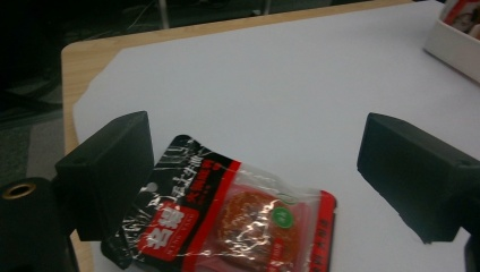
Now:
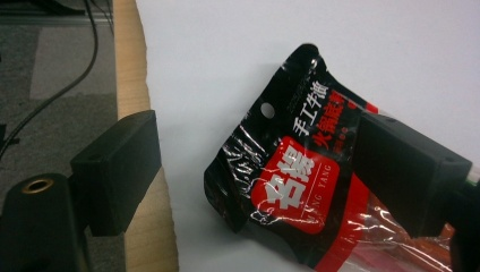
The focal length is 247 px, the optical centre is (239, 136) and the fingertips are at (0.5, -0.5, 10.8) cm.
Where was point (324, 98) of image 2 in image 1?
[199, 166]
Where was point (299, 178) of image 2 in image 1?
[171, 226]
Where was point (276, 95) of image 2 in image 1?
[160, 175]
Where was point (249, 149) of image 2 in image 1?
[139, 215]
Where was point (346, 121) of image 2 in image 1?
[211, 180]
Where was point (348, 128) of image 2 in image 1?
[210, 185]
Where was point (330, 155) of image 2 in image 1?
[195, 207]
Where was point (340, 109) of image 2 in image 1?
[207, 172]
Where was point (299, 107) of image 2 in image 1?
[178, 178]
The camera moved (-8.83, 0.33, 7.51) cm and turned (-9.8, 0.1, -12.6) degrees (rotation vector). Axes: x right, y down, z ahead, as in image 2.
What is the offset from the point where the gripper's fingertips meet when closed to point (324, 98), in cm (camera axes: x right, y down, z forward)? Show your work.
Match in image 1: (199, 166)
Lens distortion: small
With the camera's turn undone = (199, 166) rotated by (9.8, -0.1, 12.6) degrees = (198, 114)
Shift in x = 198 - 324 = -126 px
Pixels from centre = 198 - 239 = -41 px
Depth = (focal length · move right - pixels from centre · move ahead) / shift = (247 · (-8.83) - (-41) · 7.51) / (-126) = (-2181.01 - (-307.91)) / (-126) = -1873.1 / (-126) = 14.9 cm
Right of the camera = (x - centre x) · depth / focal length = (324 - 239) · 14.9 / 247 = 5.1 cm
Down from the camera = (y - centre y) · depth / focal length = (98 - 136) · 14.9 / 247 = -2.3 cm
Offset = (right, down, depth) - fingertips = (5.1, -2.3, 14.9) - (0.5, -0.5, 10.8) = (4.6, -1.8, 4.1) cm
If I closed now, would that point be between the fingertips? no
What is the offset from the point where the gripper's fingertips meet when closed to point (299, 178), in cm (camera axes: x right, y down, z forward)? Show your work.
Match in image 1: (171, 226)
Lens distortion: small
With the camera's turn undone = (171, 226) rotated by (9.8, -0.1, 12.6) degrees = (161, 165)
Shift in x = 161 - 299 = -138 px
Pixels from centre = 161 - 239 = -78 px
Depth = (focal length · move right - pixels from centre · move ahead) / shift = (247 · (-8.83) - (-78) · 7.51) / (-138) = (-2181.01 - (-585.78)) / (-138) = -1595.23 / (-138) = 11.6 cm
Right of the camera = (x - centre x) · depth / focal length = (299 - 239) · 11.6 / 247 = 2.8 cm
Down from the camera = (y - centre y) · depth / focal length = (178 - 136) · 11.6 / 247 = 2.0 cm
Offset = (right, down, depth) - fingertips = (2.8, 2.0, 11.6) - (0.5, -0.5, 10.8) = (2.3, 2.5, 0.8) cm
If I closed now, would that point be between the fingertips? no
